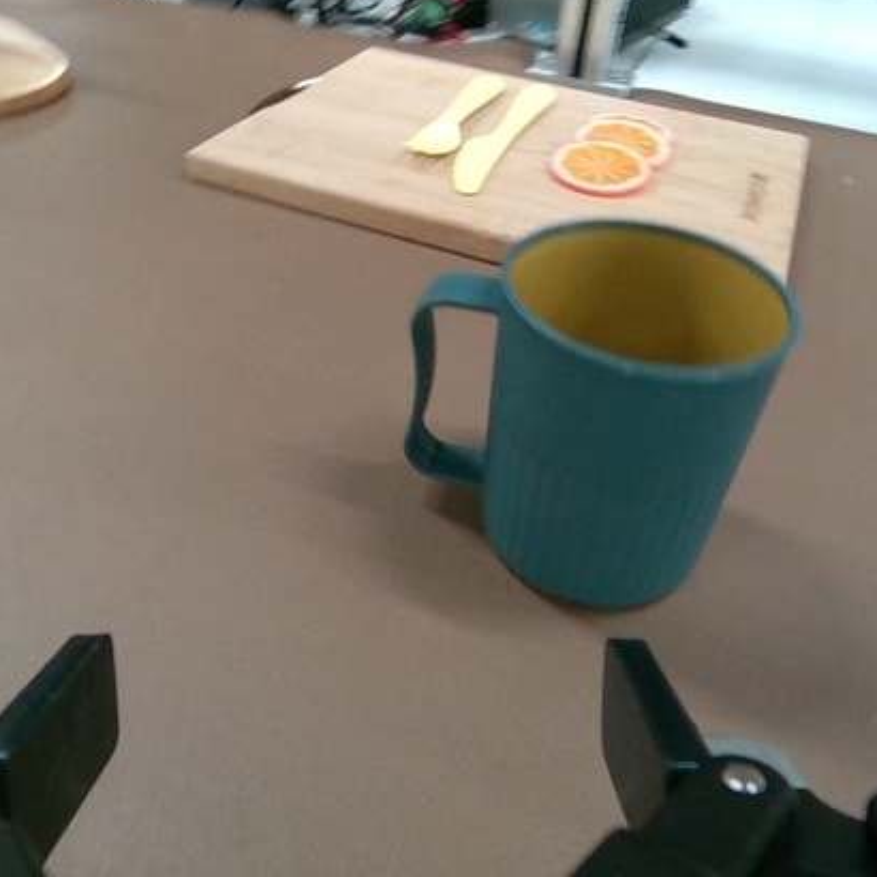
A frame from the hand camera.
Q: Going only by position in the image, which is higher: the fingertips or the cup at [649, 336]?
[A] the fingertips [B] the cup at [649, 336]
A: B
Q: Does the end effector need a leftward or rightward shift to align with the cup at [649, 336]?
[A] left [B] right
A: B
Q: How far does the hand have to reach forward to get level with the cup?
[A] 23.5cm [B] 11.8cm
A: B
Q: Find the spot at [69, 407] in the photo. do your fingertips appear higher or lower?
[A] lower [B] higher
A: A
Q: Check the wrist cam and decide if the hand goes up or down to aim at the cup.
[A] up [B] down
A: A
